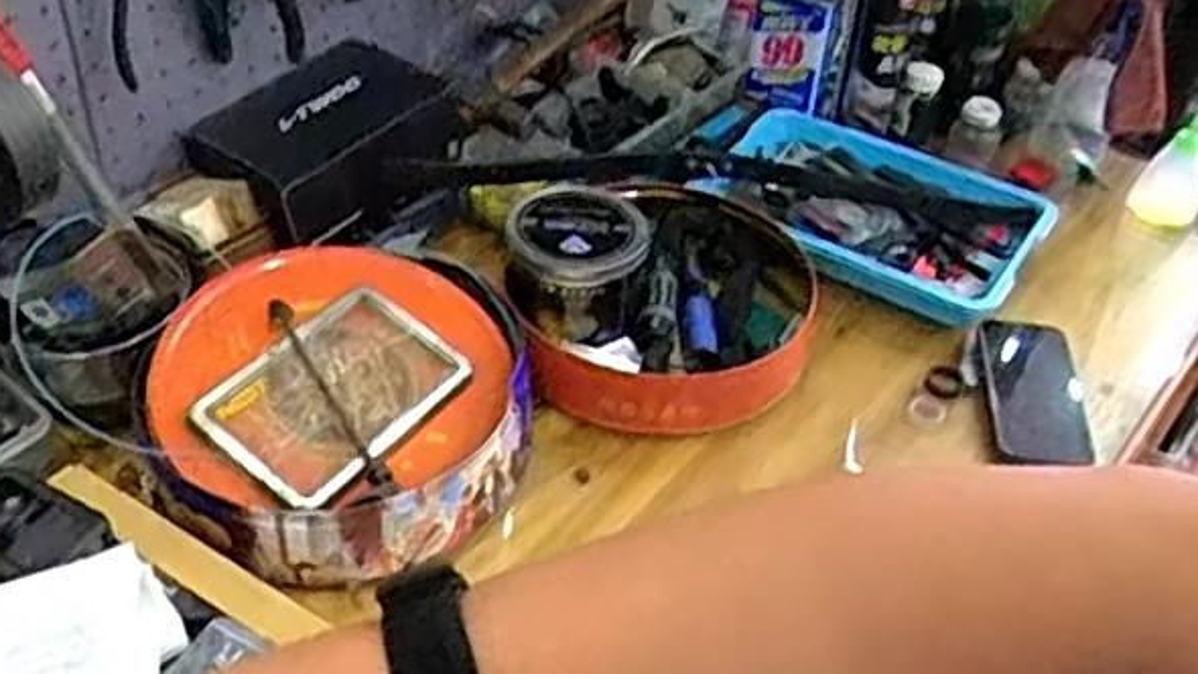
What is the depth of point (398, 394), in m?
0.88
